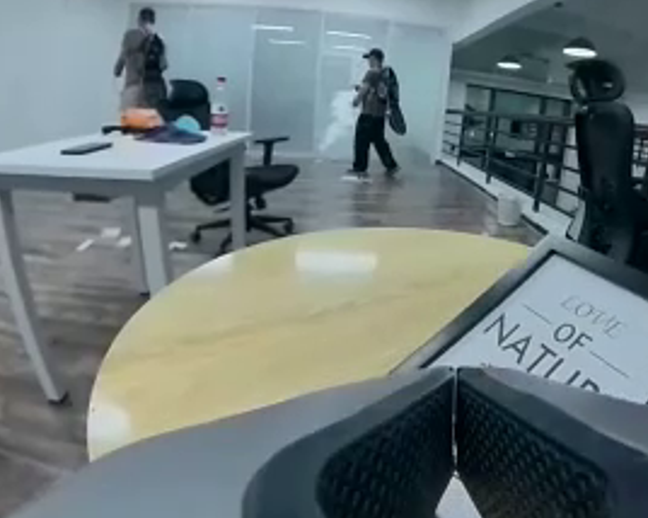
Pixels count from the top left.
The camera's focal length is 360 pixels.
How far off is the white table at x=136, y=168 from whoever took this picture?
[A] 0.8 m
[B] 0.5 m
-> [A] 0.8 m
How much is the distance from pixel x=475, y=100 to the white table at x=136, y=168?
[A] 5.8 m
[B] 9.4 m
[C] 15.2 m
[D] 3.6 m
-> [A] 5.8 m
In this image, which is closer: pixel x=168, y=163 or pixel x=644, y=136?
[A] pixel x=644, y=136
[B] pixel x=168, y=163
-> [B] pixel x=168, y=163
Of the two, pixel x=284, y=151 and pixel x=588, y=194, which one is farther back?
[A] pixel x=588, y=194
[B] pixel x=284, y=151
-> [B] pixel x=284, y=151
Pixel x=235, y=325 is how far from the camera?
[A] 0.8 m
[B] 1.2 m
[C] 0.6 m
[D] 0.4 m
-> [D] 0.4 m
